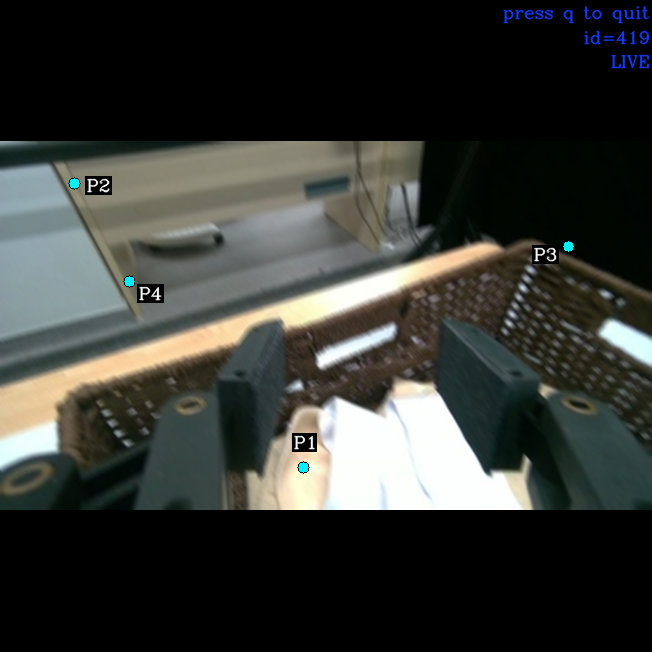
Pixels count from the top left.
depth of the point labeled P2 103.6cm
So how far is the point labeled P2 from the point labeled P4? 42.2cm
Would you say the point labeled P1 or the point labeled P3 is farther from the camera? the point labeled P3
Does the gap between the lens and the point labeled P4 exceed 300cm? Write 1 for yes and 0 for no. 0
